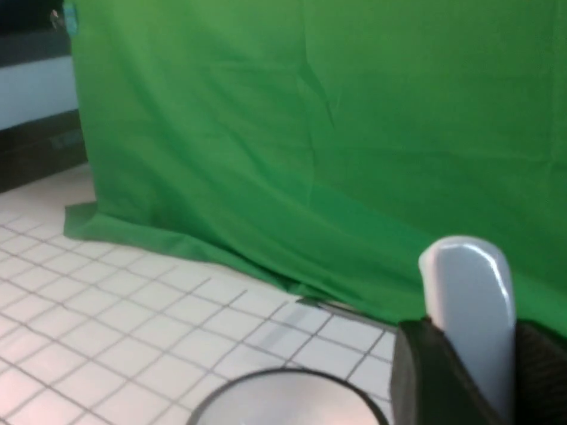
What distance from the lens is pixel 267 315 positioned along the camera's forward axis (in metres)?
0.491

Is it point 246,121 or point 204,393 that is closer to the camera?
point 204,393

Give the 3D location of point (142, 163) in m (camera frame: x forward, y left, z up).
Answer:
(0.601, 0.157, 0.055)

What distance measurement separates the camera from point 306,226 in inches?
19.54

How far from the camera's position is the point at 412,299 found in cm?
45.4

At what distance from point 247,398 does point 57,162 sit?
1.301 m

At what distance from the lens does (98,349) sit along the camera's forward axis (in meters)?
0.458

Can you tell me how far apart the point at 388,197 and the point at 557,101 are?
0.458ft

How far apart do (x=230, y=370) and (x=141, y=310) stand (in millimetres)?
131

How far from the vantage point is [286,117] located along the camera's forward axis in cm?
47.2

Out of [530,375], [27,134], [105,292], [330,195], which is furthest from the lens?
[27,134]

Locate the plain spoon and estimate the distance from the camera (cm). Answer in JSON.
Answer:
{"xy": [466, 296], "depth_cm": 10.8}

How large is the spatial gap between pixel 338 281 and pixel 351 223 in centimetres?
6.0

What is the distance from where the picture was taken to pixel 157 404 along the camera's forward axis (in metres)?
0.394

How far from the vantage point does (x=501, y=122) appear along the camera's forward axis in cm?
37.3

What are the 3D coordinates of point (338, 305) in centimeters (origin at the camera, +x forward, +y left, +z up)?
(49.8, -5.1, -8.5)

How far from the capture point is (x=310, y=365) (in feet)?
1.390

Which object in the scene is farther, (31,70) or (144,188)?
(31,70)
